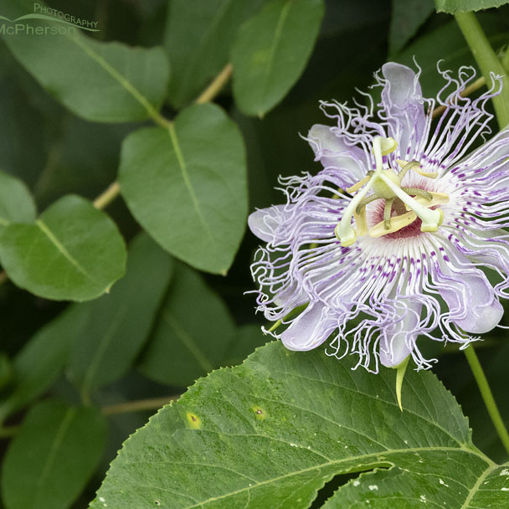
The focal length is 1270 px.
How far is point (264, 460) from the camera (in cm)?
22.9
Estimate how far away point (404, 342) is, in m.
0.230
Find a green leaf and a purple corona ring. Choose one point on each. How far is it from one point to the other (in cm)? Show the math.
Green leaf: at (188, 185), depth ≈ 27.9 cm
Purple corona ring: at (412, 221), depth ≈ 24.5 cm
Offset across the image ≈ 4.7 cm
Depth offset = 27.9 - 24.5 = 3.4 cm
Distance = √(offset across the image² + depth offset²) = √(4.7² + 3.4²) = 5.8 cm
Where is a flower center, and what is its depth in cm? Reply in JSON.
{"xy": [389, 195], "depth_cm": 24.1}
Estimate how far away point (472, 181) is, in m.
0.243
